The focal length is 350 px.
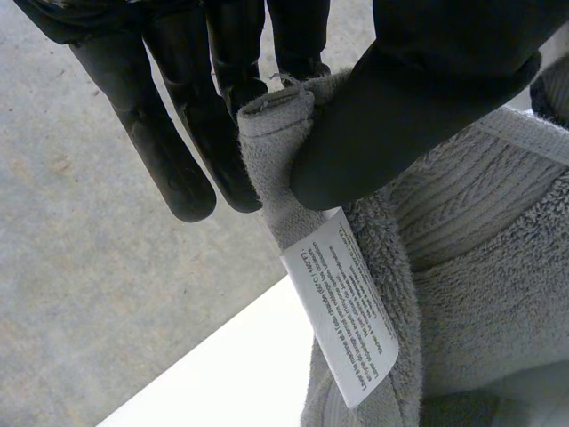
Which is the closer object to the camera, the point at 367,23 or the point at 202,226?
the point at 202,226

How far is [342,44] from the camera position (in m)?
0.804

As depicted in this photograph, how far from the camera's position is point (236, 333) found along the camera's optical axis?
0.623 meters

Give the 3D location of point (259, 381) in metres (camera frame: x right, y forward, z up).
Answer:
(-0.033, 0.441, -0.209)

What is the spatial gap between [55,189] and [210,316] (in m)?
0.360

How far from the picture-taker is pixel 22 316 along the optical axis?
58.2cm

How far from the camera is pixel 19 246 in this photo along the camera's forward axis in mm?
578

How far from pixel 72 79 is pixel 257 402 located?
0.596 m

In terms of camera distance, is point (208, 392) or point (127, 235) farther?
point (127, 235)

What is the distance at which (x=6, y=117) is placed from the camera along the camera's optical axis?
0.566 m

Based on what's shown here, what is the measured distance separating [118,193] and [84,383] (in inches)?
13.51

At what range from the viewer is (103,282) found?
0.623m

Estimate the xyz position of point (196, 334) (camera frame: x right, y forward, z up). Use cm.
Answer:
(-17.5, 68.0, -23.2)

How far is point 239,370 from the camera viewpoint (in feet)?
1.624

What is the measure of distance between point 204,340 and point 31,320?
11.69 inches

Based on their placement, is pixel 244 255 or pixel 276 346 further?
pixel 244 255

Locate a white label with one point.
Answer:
[347,321]

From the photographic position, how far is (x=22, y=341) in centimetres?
58.2
